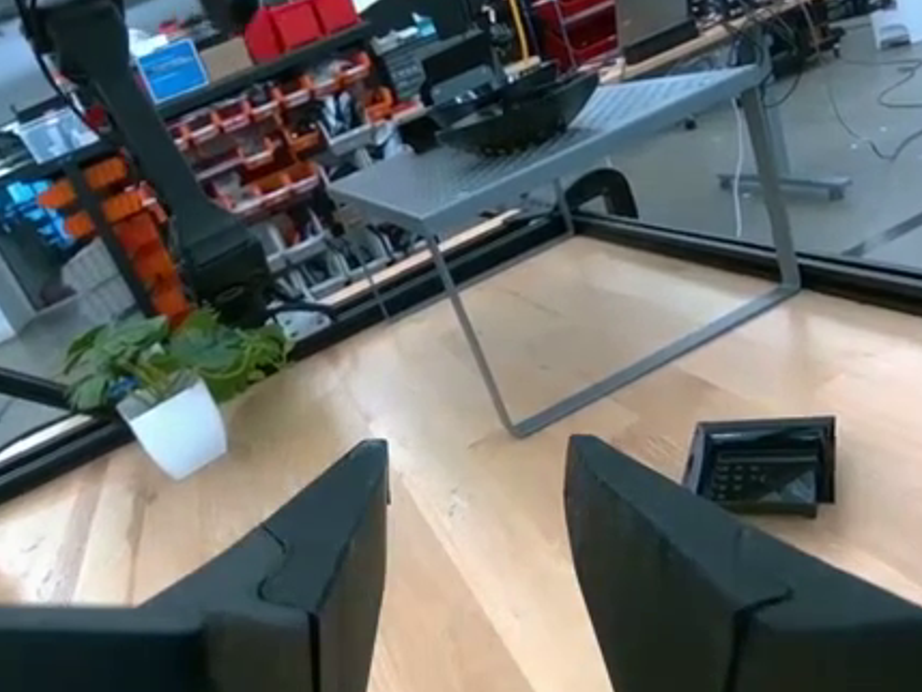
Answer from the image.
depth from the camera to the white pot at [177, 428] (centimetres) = 56.1
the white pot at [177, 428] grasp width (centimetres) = 6.2
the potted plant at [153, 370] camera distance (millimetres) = 553
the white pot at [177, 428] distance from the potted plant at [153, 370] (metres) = 0.050
